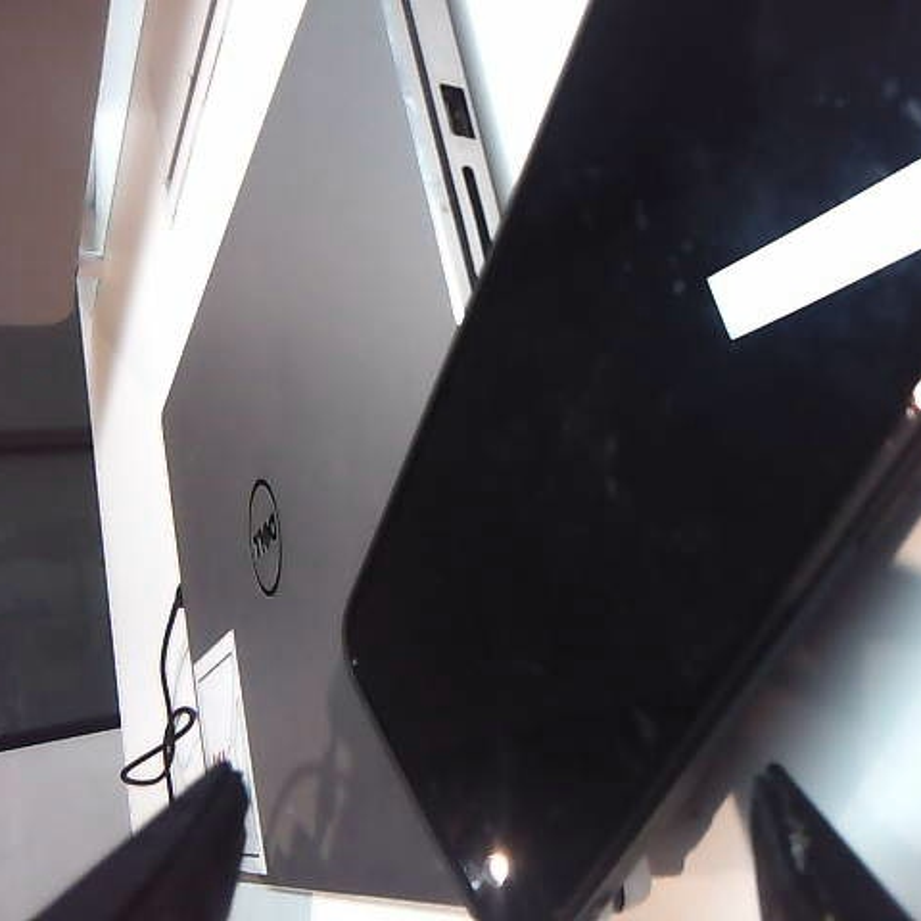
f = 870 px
In the gripper's own frame, the phone near 801,225's up/down displacement from the approach line is 5.0 cm up.
The phone near 801,225 appears at a camera distance of 10.6 cm.
To grasp the phone near 801,225, the jaws have to slide right.
